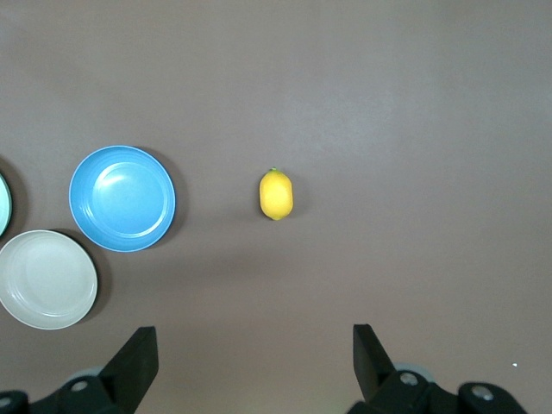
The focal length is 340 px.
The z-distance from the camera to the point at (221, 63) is 24 inches.
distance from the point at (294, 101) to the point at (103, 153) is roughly 14 inches
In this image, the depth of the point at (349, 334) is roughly 26 inches.
